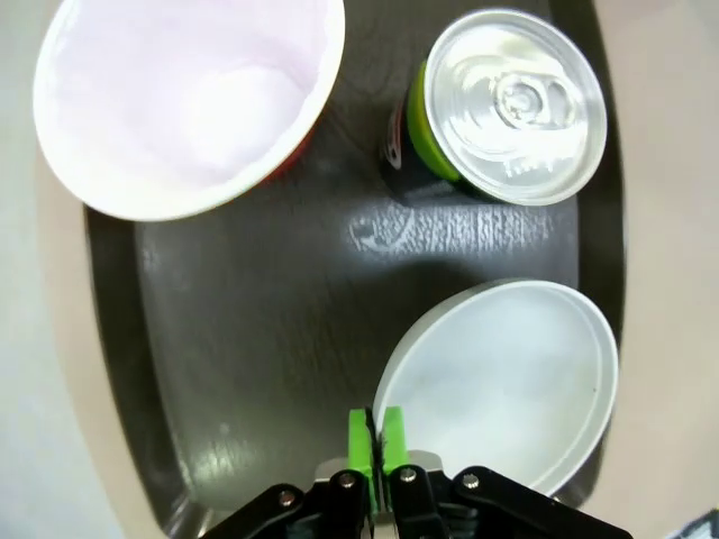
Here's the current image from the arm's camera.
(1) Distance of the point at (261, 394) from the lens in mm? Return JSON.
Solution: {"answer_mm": 213}
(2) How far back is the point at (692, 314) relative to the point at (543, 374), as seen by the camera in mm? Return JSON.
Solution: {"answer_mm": 104}
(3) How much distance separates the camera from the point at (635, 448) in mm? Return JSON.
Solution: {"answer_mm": 269}
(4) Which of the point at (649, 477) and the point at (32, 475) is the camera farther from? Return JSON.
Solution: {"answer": "point at (649, 477)"}
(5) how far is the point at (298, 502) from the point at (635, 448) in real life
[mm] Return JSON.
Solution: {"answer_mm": 329}
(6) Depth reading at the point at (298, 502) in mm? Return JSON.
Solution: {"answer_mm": 88}
